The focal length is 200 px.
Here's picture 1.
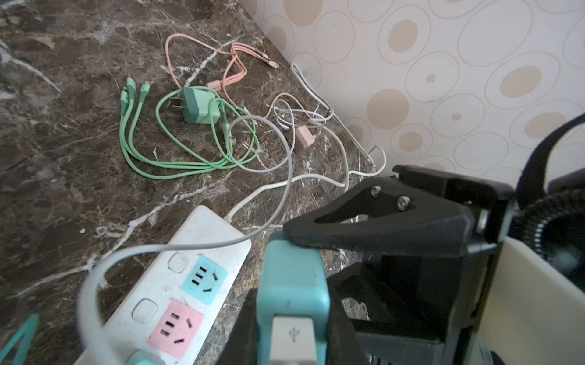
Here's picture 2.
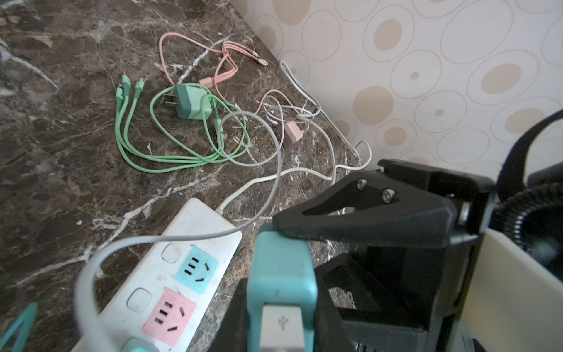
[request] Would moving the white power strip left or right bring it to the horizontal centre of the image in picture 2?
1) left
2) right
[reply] 2
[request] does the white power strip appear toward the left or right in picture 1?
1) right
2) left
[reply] 2
